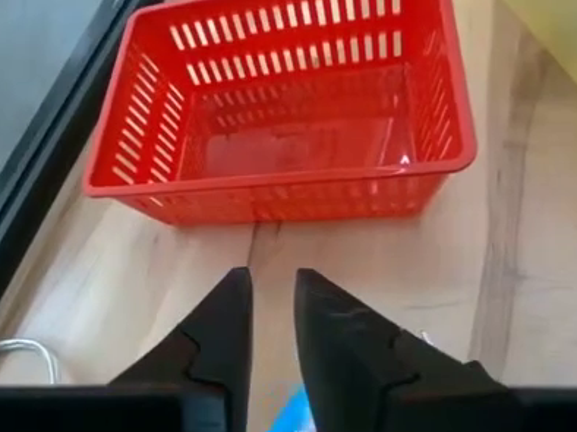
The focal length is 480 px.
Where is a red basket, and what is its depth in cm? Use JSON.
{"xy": [287, 113], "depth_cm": 26.5}
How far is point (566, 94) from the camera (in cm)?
22.2
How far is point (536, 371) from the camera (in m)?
0.17
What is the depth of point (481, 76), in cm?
24.2
